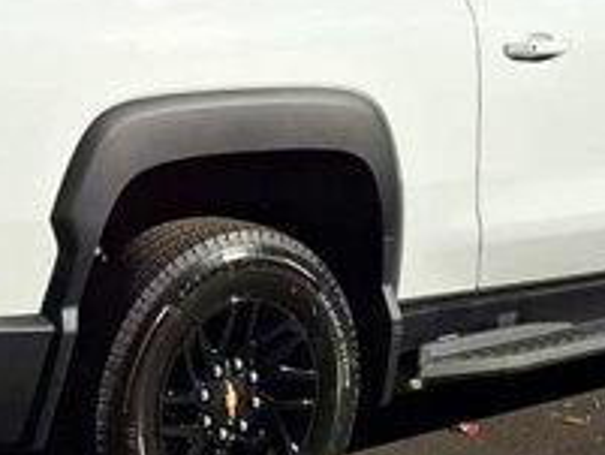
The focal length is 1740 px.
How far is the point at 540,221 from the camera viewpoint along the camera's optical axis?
4.54m

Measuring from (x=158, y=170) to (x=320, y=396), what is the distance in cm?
68

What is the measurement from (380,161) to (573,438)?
143 centimetres

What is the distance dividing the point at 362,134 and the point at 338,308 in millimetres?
415

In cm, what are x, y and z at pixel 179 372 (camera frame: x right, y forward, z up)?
(-28, 393, -33)

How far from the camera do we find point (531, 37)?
174 inches

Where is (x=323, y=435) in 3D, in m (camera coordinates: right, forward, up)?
(0.05, 4.13, -0.49)

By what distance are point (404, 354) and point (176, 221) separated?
797 millimetres

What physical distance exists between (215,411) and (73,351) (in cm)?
44

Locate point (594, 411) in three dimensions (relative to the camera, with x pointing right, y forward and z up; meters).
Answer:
(0.90, 5.43, -0.57)

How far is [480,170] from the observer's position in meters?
4.36

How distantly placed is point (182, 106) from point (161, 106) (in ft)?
0.19

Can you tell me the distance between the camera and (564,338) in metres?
4.68

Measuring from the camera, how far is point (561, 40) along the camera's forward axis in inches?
177

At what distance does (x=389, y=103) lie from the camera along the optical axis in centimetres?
412

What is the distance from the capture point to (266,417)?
410 centimetres

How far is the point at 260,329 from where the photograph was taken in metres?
4.06

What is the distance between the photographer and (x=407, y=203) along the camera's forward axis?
4.21 m
